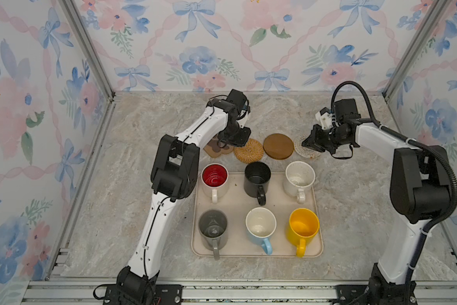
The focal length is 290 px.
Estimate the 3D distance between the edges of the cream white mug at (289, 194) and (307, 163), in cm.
11.6
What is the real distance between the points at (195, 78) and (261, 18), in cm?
36.7
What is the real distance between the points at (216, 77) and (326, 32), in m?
0.455
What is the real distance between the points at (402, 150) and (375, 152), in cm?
12.7
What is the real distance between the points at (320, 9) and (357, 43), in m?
0.211
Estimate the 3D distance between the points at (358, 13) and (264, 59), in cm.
36.2
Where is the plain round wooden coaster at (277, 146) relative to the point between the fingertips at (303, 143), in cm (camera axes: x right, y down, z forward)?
-7.8, 1.4, 5.9
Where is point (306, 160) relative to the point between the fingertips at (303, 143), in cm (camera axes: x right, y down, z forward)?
1.9, 6.0, 2.7
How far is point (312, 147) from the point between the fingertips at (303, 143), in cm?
8.0
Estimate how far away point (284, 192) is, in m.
0.939
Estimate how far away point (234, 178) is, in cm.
97.9
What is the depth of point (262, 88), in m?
1.256
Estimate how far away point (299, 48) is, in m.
1.104
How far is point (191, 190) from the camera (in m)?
0.671
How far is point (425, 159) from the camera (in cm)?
58.1
